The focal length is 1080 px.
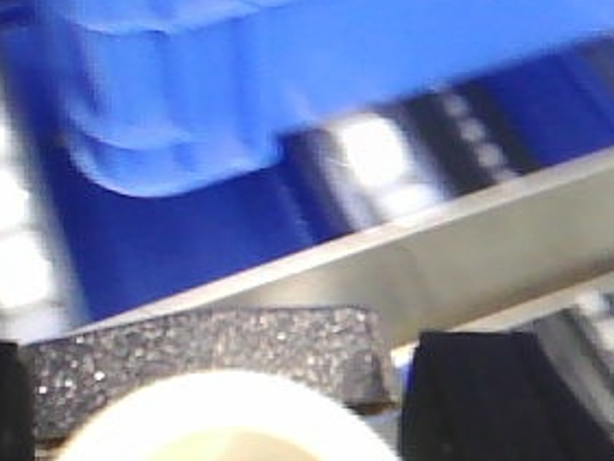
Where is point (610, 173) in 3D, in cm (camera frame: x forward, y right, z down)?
(44.4, 11.9, -2.3)

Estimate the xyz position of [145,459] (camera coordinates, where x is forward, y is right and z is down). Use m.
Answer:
(0.098, -0.014, 0.020)

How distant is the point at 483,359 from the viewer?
10.6cm

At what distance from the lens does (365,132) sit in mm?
466

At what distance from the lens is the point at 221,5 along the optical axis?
0.361 m

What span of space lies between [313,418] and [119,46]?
27.8 centimetres

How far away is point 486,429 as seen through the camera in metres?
0.096

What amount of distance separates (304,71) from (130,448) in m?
0.331

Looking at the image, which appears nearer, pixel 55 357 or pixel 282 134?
pixel 55 357

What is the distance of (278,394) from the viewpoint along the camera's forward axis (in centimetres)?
10.5

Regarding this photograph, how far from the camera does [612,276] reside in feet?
1.533

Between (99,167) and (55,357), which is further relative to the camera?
(99,167)

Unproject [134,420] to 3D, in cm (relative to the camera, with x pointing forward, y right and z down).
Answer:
(10.0, -1.6, 1.7)

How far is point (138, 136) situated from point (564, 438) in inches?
12.46

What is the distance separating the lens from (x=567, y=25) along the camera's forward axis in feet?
1.501

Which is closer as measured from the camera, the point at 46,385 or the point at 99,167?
the point at 46,385

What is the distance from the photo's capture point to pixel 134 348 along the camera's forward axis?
0.115 metres

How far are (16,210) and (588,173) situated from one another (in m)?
0.227

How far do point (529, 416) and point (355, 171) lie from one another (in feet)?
1.222

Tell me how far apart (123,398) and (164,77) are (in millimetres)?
284

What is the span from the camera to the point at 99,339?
115 mm
